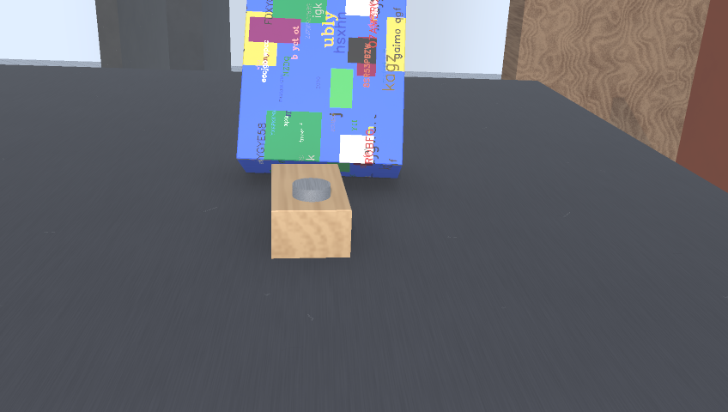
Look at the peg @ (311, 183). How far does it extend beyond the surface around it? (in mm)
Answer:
Around 6 millimeters.
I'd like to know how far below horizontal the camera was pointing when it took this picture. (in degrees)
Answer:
Around 21 degrees.
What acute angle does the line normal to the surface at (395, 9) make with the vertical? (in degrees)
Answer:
Around 60 degrees.
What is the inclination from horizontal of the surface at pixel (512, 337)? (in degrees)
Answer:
Around 0 degrees.
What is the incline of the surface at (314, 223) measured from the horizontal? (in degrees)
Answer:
Around 90 degrees.
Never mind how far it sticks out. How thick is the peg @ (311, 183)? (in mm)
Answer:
Around 20 millimeters.
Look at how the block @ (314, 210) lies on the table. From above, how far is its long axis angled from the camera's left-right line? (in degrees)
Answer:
Around 83 degrees.
